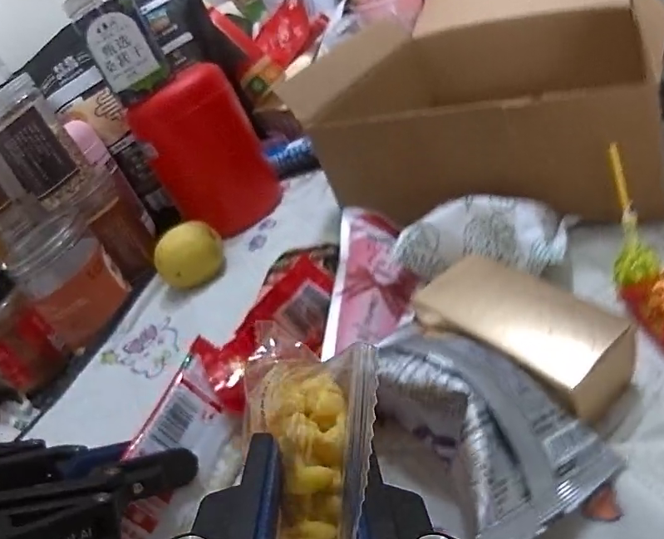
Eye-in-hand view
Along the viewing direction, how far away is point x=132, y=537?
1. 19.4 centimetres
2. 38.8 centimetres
1
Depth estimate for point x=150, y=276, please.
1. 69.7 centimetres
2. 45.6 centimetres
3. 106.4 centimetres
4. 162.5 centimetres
2
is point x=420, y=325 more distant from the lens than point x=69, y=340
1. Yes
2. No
2
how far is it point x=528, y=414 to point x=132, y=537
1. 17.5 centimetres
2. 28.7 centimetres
1
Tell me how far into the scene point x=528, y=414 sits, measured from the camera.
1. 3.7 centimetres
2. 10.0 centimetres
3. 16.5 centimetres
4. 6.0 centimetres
3
